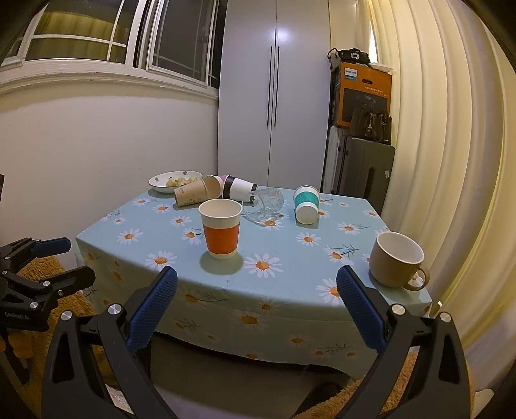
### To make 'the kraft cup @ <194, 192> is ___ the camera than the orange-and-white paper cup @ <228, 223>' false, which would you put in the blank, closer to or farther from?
Closer to.

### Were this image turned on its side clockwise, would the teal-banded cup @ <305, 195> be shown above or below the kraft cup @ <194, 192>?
Below.

